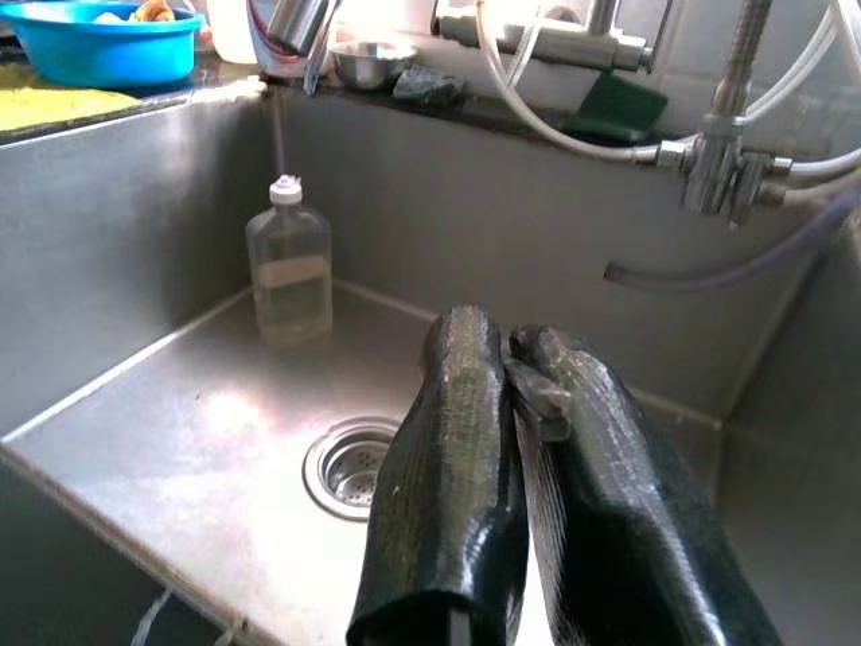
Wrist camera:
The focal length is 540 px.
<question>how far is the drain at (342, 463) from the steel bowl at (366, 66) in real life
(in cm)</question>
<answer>It's about 36.7 cm.</answer>
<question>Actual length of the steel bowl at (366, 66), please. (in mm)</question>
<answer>72 mm, roughly.</answer>
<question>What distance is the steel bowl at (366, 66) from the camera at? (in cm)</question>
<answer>Somewhere near 51.2 cm.</answer>
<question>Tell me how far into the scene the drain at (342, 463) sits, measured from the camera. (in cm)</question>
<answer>The camera is 46.3 cm from the drain at (342, 463).</answer>
